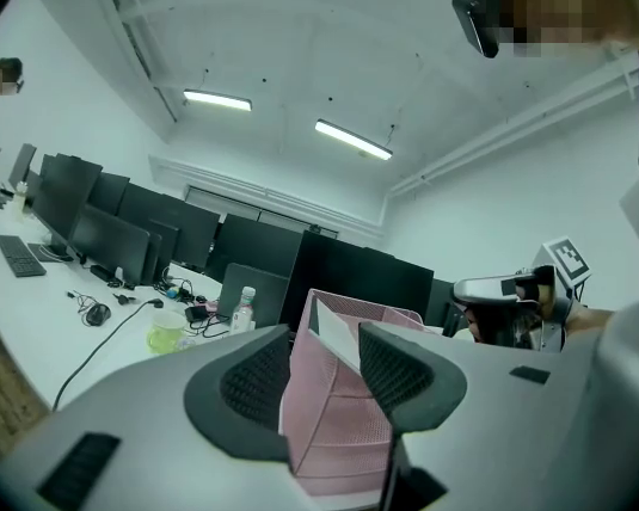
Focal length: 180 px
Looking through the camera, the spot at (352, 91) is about 1.86 m away.
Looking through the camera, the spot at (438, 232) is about 2.48 m away.
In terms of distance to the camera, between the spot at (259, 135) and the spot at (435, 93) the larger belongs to the spot at (259, 135).
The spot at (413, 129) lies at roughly 2.19 m from the camera.
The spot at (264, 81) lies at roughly 1.90 m from the camera.
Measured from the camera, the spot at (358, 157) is 3.19 m away.
